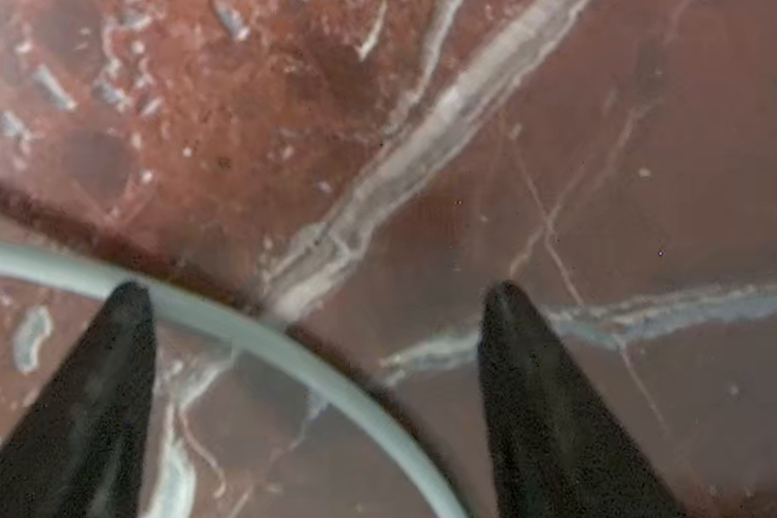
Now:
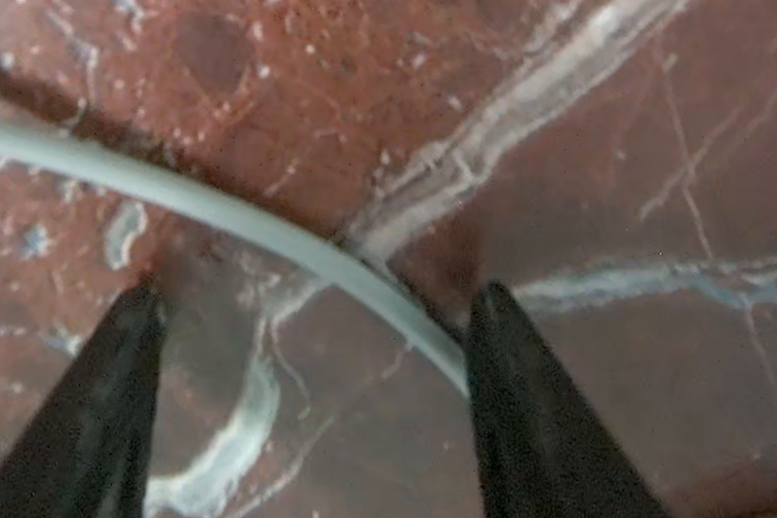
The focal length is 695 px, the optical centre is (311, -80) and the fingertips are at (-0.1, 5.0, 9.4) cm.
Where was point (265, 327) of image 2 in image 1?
[174, 413]
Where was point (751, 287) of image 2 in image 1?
[622, 327]
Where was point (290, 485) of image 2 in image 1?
out of view
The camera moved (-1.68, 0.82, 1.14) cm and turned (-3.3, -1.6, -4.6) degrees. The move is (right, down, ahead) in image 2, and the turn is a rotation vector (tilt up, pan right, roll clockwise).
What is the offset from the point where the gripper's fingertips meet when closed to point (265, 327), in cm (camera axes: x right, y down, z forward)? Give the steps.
Match in image 1: (174, 413)
Lens distortion: small
Without the rotation = (174, 413) rotated by (3.3, 1.6, 4.6) degrees = (163, 342)
Shift in x = 163 − 265 = -102 px
Pixels from centre = 163 − 311 = -148 px
Depth = (focal length × move right − pixels from centre × move ahead) / shift = (695 × (-1.68) − (-148) × 1.14) / (-102) = (-1167.6 − (-168.72)) / (-102) = -998.88 / (-102) = 9.8 cm
Right of the camera ≈ -0.7 cm
Down from the camera ≈ 5.4 cm
From the fingertips = (right, down, depth) − fingertips = (-0.7, 5.4, 9.8) − (-0.1, 5.0, 9.4) = (-0.6, 0.4, 0.4) cm
Between the fingers? yes
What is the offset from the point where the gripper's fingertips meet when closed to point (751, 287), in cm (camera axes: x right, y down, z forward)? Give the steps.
Match in image 1: (622, 327)
Lens distortion: small
Without the rotation = (622, 327) rotated by (3.3, 1.6, 4.6) degrees = (603, 303)
Shift in x = 603 − 751 = -148 px
Pixels from centre = 603 − 311 = 292 px
Depth = (focal length × move right − pixels from centre × move ahead) / shift = (695 × (-1.68) − 292 × 1.14) / (-148) = (-1167.6 − 332.88) / (-148) = -1500.48 / (-148) = 10.1 cm
Right of the camera ≈ 6.4 cm
Down from the camera ≈ 5.0 cm
From the fingertips = (right, down, depth) − fingertips = (6.4, 5.0, 10.1) − (-0.1, 5.0, 9.4) = (6.5, 0.0, 0.7) cm
Between the fingers? no
